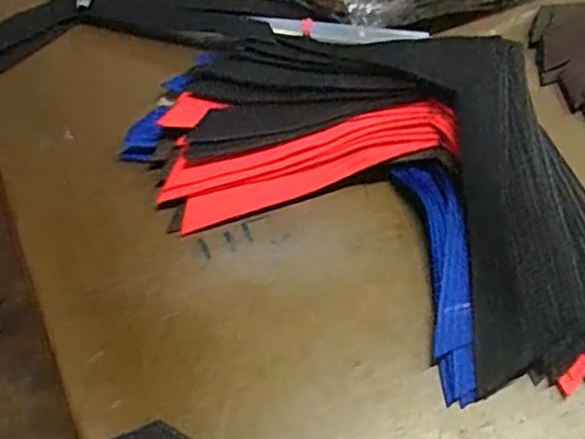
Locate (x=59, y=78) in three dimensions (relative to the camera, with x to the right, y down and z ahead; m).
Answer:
(-0.184, -0.111, 0.538)

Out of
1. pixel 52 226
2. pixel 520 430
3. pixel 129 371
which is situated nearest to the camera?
pixel 520 430

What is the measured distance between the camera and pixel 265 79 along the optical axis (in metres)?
0.48

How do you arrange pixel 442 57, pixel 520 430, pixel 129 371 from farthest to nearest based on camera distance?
pixel 442 57, pixel 129 371, pixel 520 430

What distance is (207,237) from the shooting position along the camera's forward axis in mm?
437

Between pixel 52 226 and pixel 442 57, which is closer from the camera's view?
pixel 442 57

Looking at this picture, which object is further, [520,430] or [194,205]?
[194,205]

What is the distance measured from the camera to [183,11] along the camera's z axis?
571 mm

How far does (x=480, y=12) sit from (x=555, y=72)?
0.08 m

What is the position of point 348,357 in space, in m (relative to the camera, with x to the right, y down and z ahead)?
(0.033, 0.081, 0.387)

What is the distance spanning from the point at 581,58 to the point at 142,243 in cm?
35.7

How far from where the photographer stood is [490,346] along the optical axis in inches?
14.48

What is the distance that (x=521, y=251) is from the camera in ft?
1.23

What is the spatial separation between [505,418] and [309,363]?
0.374 ft

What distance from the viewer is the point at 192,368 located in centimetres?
38.8

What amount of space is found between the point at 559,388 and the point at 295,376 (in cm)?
14.9

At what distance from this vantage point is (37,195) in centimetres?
48.2

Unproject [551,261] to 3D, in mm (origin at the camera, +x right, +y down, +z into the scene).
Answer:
(147, 24, 369)

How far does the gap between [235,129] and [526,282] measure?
213mm

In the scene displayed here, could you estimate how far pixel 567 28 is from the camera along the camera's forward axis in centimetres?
52.1

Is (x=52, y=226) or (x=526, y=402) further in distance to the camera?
(x=52, y=226)

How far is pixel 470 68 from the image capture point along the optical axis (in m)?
0.42

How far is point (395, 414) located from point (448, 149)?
17.0cm
